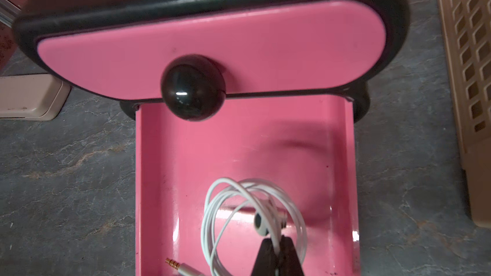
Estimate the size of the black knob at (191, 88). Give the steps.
Physical size: about 2.9 cm
Edge pixels: (169, 107), (217, 68)
Size in the image = sqrt((217 - 169)^2 + (107 - 68)^2) = 62 px
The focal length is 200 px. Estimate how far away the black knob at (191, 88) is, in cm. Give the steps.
Distance from the camera = focal length * physical size / size in the image = 200 * 2.9 / 62 = 9.4 cm
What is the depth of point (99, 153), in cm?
28.9
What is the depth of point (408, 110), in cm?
23.1
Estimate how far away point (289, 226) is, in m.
0.16
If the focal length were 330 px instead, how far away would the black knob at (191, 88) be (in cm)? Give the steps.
Distance from the camera = focal length * physical size / size in the image = 330 * 2.9 / 62 = 15.4 cm
